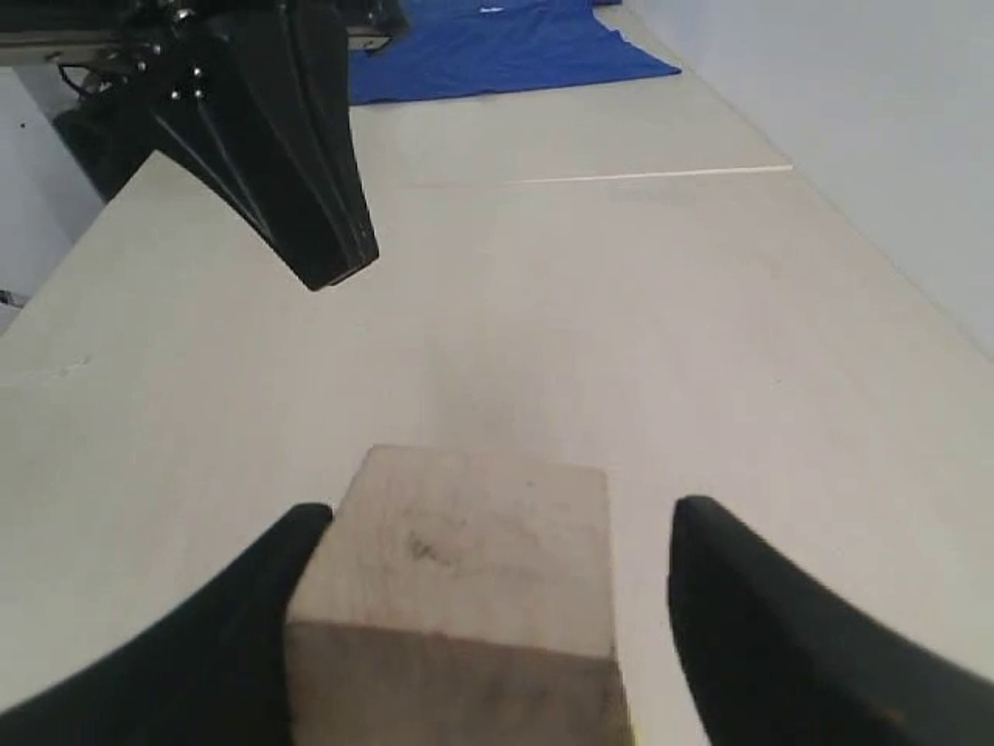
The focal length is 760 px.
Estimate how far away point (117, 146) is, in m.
1.178
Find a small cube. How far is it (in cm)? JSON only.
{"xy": [468, 561], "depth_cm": 9.8}
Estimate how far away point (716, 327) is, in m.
0.552
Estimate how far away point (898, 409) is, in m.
0.474
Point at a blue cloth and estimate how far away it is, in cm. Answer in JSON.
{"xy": [497, 47], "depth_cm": 113.7}
